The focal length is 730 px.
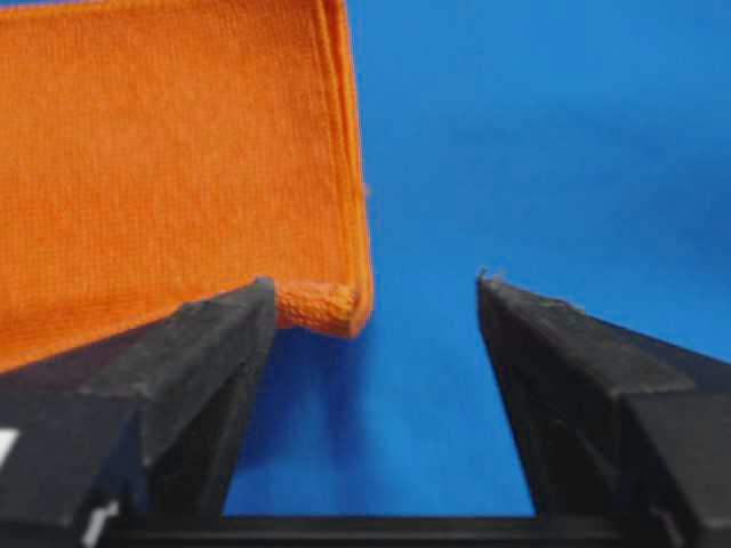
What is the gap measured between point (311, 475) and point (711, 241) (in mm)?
148

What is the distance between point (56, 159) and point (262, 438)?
102 mm

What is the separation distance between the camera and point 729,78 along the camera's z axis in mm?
250

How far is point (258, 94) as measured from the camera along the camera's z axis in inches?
8.61

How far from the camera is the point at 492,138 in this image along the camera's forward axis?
0.237 m

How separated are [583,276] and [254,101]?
0.379 feet

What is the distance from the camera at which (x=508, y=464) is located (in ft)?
0.699

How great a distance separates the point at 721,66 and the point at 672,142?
36mm

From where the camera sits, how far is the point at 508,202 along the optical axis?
0.233 meters

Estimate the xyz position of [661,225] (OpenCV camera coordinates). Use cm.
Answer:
(10.0, -1.4, 23.5)

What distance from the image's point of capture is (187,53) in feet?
0.723

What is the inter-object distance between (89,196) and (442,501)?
0.442 feet

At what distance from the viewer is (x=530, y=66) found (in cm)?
24.5

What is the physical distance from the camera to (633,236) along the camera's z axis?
0.767 ft

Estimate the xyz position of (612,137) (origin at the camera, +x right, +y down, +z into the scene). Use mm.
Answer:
(87, -44, 241)

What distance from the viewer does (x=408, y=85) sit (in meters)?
0.240

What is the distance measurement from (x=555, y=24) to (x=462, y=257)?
9.1 centimetres

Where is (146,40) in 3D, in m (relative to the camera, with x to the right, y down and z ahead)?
(-0.062, -0.069, 0.220)
